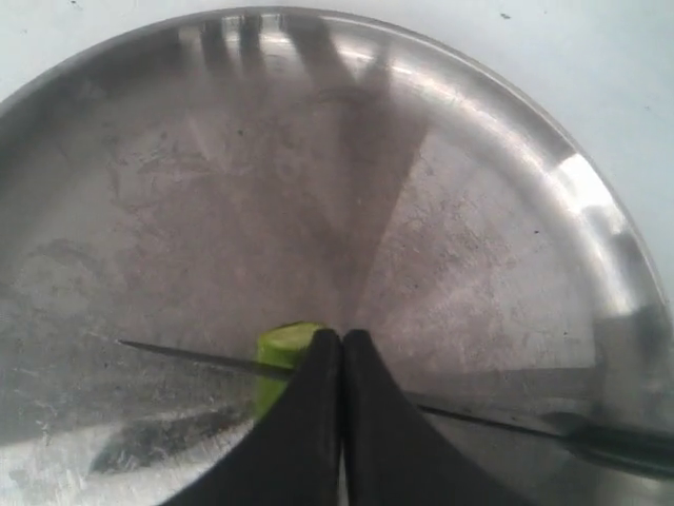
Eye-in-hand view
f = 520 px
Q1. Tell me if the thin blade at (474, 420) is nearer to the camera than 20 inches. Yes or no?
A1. Yes.

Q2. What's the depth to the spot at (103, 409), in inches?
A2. 5.6

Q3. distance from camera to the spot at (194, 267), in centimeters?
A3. 15.7

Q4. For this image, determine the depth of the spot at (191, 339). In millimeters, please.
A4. 152

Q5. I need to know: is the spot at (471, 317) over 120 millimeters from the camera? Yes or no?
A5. Yes.

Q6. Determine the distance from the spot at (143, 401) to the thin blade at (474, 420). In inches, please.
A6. 4.0

